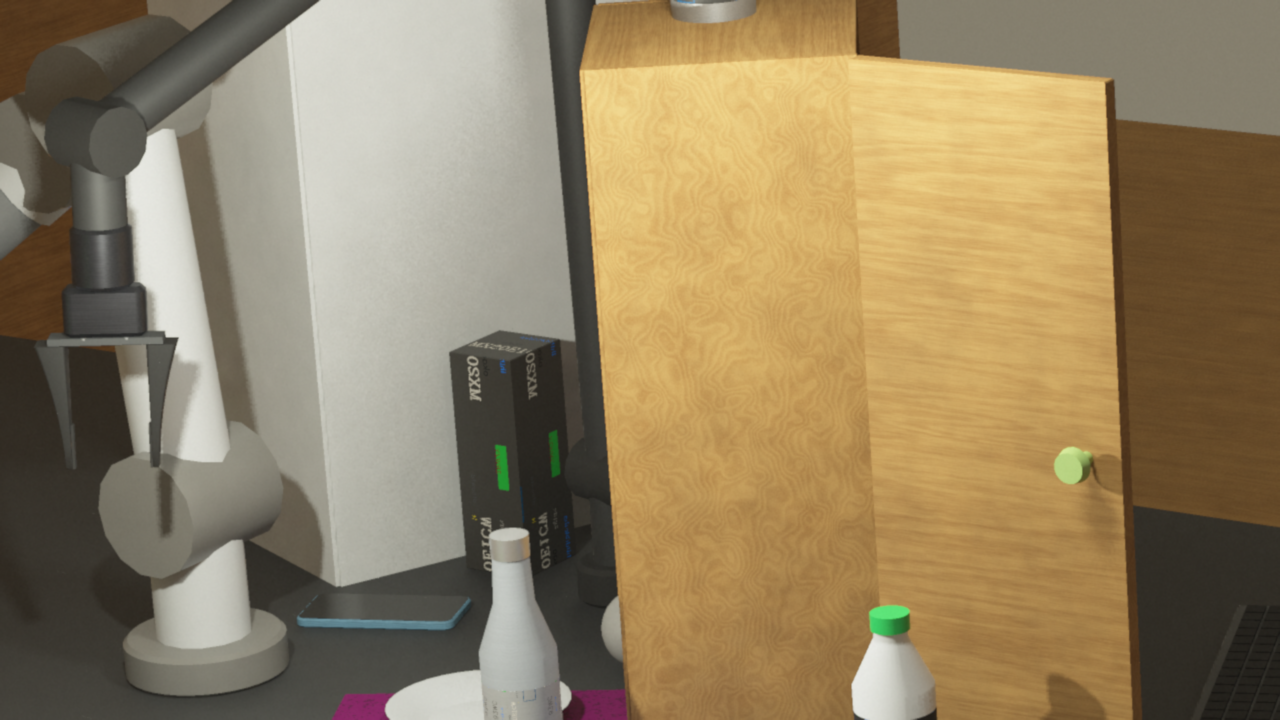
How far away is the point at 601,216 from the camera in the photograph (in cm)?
394.4

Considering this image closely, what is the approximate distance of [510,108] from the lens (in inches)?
180.48

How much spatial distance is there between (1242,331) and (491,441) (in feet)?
11.433

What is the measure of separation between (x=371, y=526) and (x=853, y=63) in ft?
2.934

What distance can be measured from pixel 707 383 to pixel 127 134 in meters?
0.495

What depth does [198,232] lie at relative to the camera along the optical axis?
470.1 centimetres

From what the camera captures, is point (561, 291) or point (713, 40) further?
point (561, 291)

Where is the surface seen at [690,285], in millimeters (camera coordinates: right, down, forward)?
(38, -57, 3957)

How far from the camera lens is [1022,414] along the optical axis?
3888mm

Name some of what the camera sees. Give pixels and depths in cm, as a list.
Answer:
- bottle (893, 672): 386.8 cm

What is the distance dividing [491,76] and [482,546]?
0.415 metres

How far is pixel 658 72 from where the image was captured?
12.827 ft

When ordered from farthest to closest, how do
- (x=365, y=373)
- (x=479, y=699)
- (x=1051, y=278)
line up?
(x=365, y=373)
(x=479, y=699)
(x=1051, y=278)

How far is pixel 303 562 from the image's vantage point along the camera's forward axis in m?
4.650

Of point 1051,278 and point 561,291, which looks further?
point 561,291

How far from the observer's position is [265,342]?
15.172 feet

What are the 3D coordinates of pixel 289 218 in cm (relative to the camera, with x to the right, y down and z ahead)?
(-30.4, -12.3, 452.9)

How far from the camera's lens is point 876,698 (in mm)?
3868
